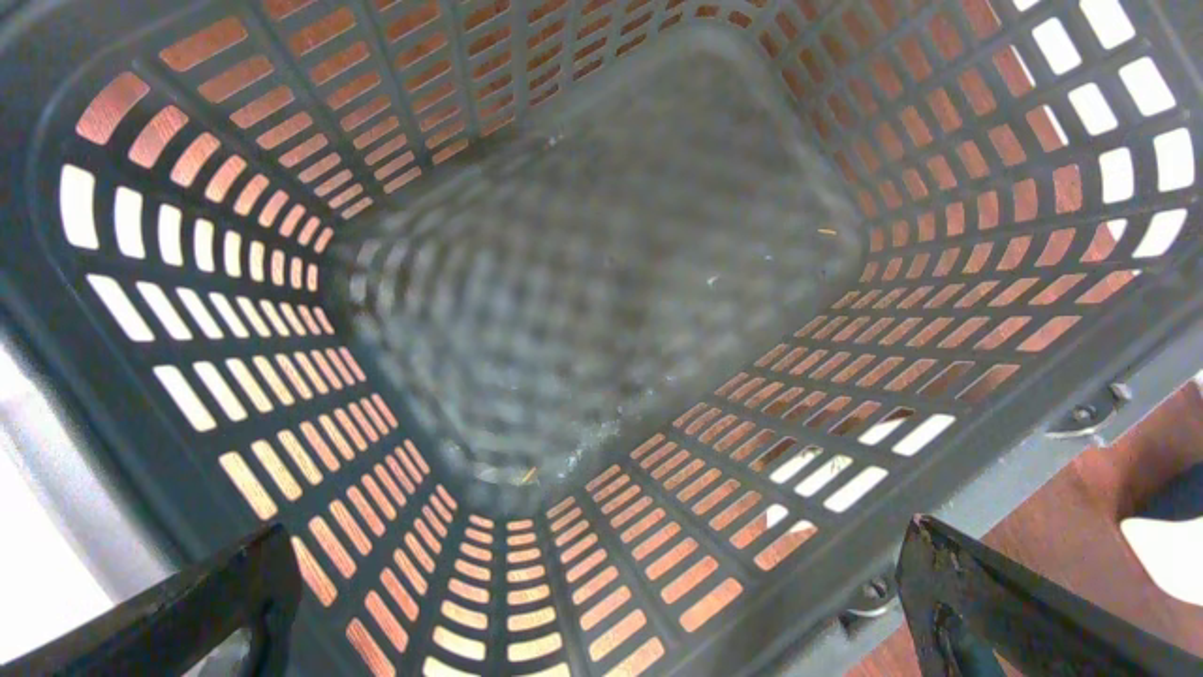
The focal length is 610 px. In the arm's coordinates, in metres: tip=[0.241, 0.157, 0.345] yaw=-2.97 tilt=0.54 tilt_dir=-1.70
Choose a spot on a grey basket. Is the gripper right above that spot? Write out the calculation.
Grey basket: at (427, 241)
Going straight down, the gripper lands at: (516, 412)
Gap right in the image ~ -0.064 m
Gap up in the image ~ 0.119 m
Image right, in the arm's axes = (cos(yaw), sin(yaw)) = (cos(-2.97), sin(-2.97)) = (-0.985, -0.171)
Image up, in the arm's axes = (-sin(yaw), cos(yaw)) = (0.171, -0.985)
Move = gap right * image right + gap up * image up = -0.064 * (-0.985, -0.171) + 0.119 * (0.171, -0.985) = (0.083, -0.106) m
New position = tip + move = (0.241, 0.157) + (0.083, -0.106) = (0.324, 0.051) m
Length of the move = sqrt(0.083**2 + (-0.106)**2) = 0.135 m
Lined up (within 0.02 m)? 0.135 >= 0.02, so no
